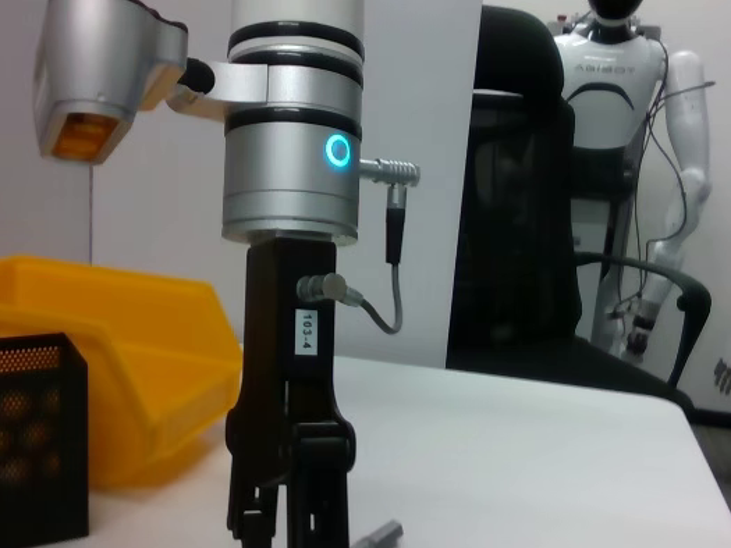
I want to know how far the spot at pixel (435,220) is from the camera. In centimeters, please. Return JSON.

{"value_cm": 91.0}

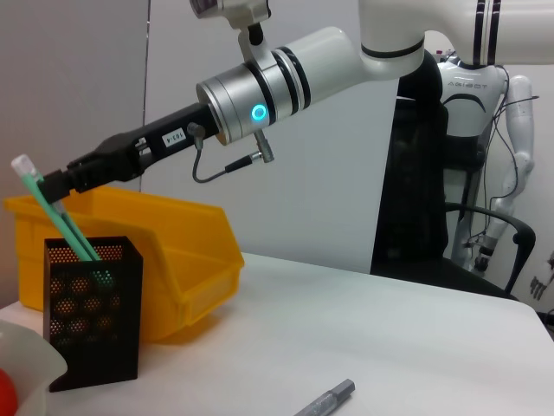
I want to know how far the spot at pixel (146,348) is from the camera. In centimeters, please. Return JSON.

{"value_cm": 51.3}

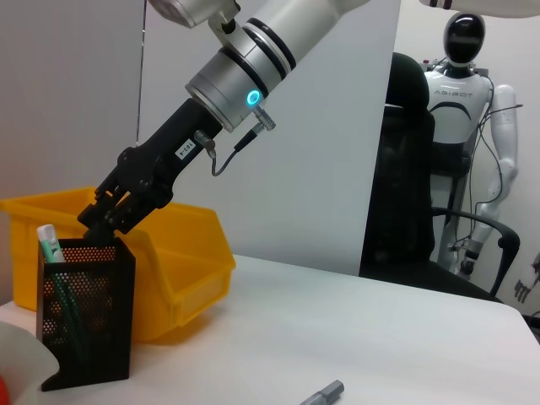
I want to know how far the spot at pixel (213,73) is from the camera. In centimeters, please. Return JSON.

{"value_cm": 44.7}

